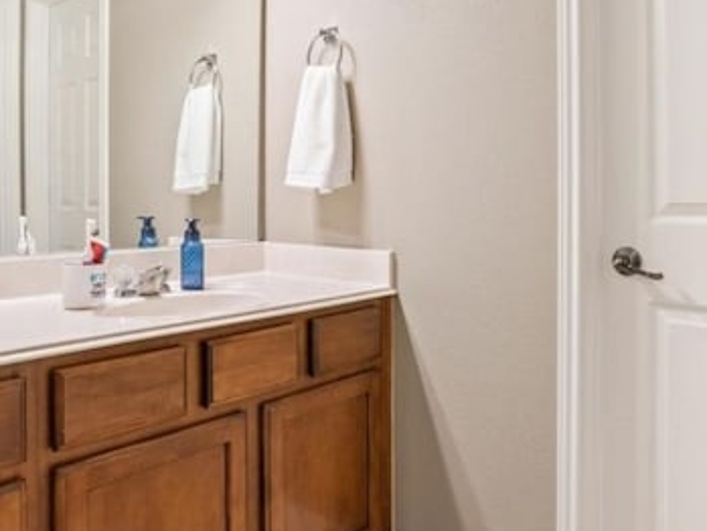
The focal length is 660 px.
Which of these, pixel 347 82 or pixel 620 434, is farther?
pixel 347 82

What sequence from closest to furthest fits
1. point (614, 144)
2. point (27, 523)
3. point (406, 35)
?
point (27, 523)
point (614, 144)
point (406, 35)

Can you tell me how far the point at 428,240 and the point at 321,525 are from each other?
799mm

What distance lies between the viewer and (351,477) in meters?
1.86

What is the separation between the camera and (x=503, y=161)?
1652 millimetres

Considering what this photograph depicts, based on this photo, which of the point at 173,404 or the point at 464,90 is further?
the point at 464,90

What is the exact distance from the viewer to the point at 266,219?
2.27 metres

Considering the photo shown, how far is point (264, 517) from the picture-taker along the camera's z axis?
5.33ft

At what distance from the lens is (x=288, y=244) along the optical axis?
220 centimetres

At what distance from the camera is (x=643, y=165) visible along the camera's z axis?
1475mm

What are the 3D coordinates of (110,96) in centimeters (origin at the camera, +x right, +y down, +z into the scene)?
(-70, -49, 193)

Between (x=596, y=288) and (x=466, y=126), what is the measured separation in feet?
1.77

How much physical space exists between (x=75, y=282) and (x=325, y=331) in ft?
1.99

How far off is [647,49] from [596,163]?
29 centimetres

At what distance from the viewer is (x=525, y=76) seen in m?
1.59

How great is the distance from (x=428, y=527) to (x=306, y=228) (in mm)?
963

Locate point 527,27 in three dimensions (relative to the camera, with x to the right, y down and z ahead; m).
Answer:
(0.44, -0.60, 1.57)

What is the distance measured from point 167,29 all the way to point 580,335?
1514 millimetres

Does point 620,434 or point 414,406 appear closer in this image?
point 620,434

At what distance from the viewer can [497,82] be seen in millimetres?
1644

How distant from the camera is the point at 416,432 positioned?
75.2 inches

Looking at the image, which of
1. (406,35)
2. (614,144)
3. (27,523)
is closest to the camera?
(27,523)

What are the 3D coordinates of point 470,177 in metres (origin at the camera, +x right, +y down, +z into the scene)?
(0.32, -0.24, 1.72)
